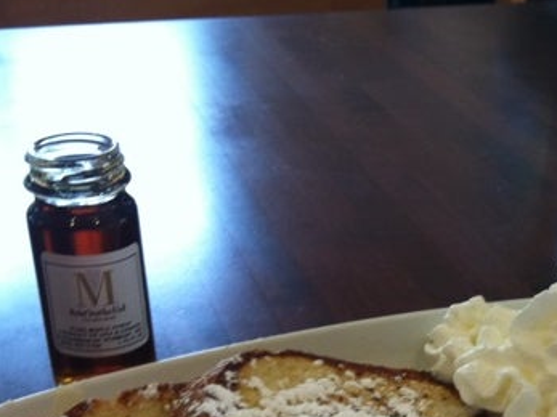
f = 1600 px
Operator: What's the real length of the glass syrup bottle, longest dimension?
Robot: ~67 millimeters
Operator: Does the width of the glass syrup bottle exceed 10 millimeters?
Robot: Yes
